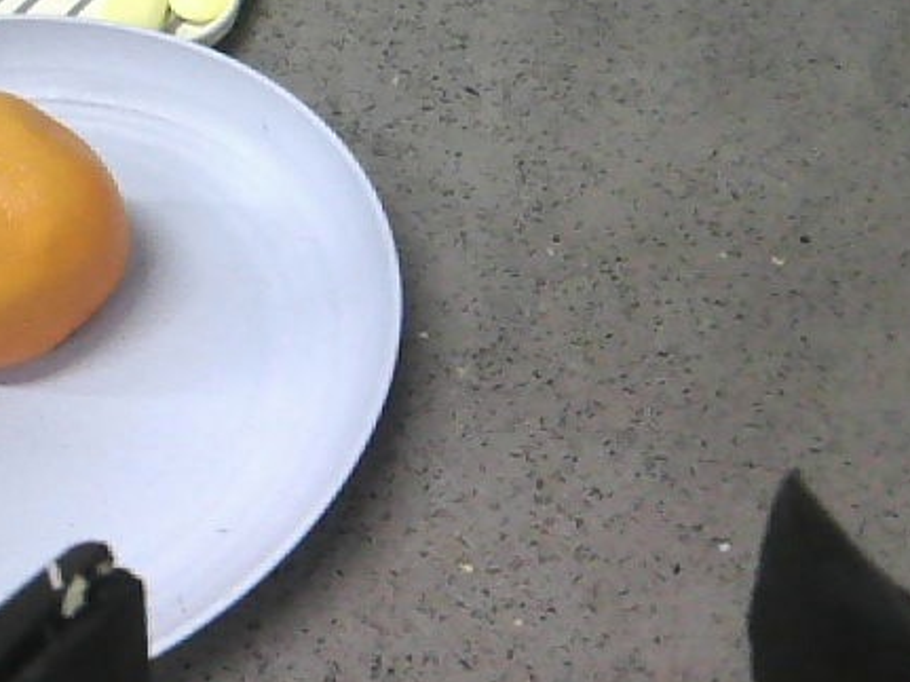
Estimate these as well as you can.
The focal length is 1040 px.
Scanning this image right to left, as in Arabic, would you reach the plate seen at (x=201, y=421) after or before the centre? After
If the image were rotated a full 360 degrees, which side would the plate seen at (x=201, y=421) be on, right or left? Left
